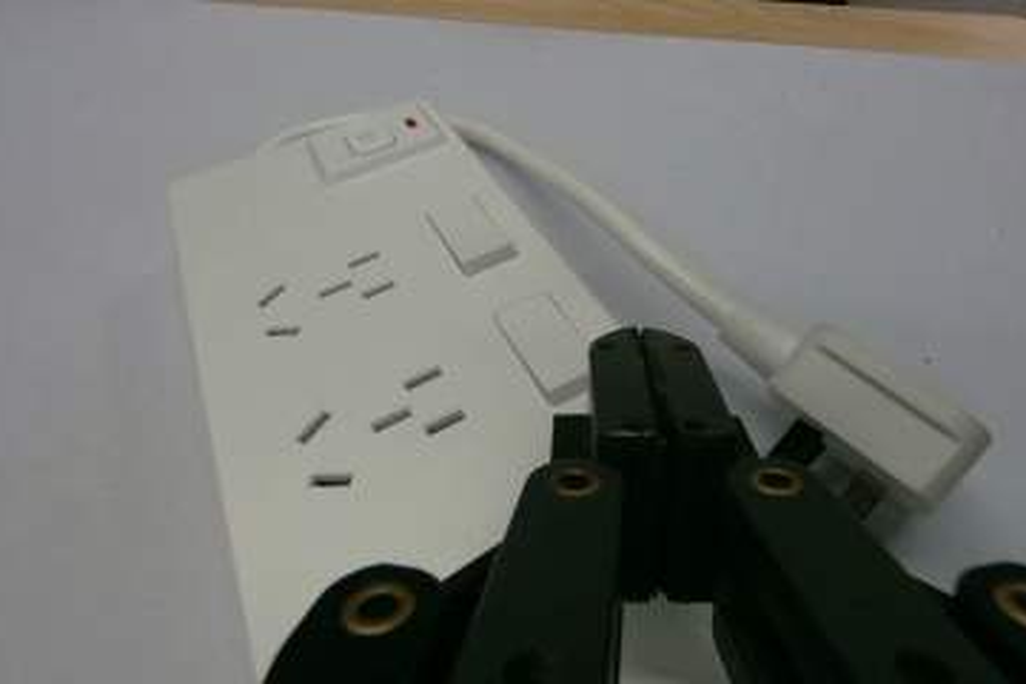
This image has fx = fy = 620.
How far does the power strip near 397,317 lie from the point of view of this shot? Roughly is fine. Tell me briefly. Answer: Approximately 14 centimetres.
What's the overall length of the plug near 904,434? Roughly is fine. Tell me briefly. Answer: Around 5 centimetres, longest side.
please estimate depth for the plug near 904,434
Roughly is fine. Answer in a sentence. Answer: I'd say 10 centimetres.
